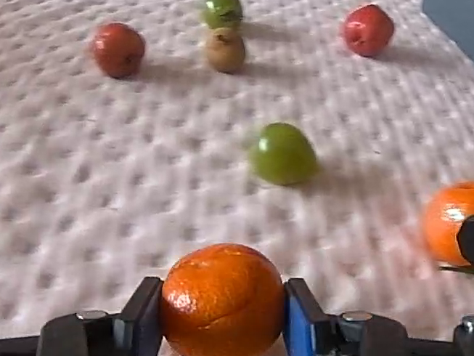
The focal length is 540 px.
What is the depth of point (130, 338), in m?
0.108
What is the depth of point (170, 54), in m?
0.335
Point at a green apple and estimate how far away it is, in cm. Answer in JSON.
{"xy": [282, 154], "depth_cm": 23.4}
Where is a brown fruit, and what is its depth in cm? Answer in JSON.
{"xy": [224, 49], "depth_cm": 30.9}
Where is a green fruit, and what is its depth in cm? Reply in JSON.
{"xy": [223, 9], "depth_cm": 34.8}
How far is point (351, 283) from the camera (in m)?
0.201
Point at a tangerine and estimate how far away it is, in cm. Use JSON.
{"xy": [223, 283], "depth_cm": 13.5}
